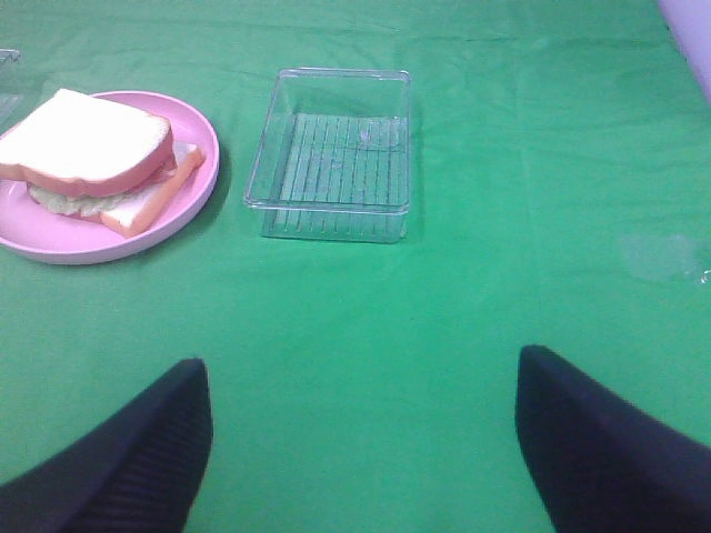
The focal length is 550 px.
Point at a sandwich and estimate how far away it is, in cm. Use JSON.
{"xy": [97, 160], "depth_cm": 45.7}
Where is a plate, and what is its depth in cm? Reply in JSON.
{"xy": [42, 235], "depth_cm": 46.1}
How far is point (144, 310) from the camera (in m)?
0.422
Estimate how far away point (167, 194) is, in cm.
48.4
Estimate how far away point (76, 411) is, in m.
0.370
